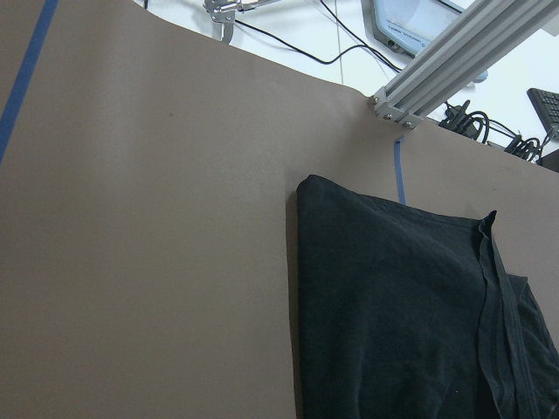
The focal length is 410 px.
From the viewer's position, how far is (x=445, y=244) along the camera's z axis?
486mm

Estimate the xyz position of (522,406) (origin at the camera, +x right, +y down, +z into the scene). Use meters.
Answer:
(0.253, 0.203, 0.421)

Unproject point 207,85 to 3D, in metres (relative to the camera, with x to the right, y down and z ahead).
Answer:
(-0.074, -0.130, 0.416)

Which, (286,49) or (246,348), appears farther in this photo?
(286,49)

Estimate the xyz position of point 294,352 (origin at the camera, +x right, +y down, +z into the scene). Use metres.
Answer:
(0.013, 0.120, 0.347)

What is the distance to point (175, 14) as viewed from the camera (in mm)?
577

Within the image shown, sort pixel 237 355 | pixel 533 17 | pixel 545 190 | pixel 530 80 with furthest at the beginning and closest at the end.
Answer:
pixel 530 80, pixel 545 190, pixel 533 17, pixel 237 355

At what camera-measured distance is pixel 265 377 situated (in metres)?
0.326

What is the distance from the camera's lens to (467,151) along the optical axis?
1.944ft

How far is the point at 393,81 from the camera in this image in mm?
495

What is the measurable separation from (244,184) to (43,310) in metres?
0.195

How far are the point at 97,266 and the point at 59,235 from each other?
0.035 m

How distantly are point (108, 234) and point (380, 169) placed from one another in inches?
12.43

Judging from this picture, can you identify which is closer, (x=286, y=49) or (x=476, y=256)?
(x=476, y=256)

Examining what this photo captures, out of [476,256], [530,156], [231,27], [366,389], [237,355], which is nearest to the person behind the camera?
[237,355]

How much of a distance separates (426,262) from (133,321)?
31.3 cm

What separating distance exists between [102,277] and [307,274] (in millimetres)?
175

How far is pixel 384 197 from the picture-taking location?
476 millimetres

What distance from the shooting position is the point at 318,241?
39.9 cm

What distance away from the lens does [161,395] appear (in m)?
0.286

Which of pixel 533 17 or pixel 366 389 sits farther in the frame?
pixel 533 17

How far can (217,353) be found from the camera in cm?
31.6

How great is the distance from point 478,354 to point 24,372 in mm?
409
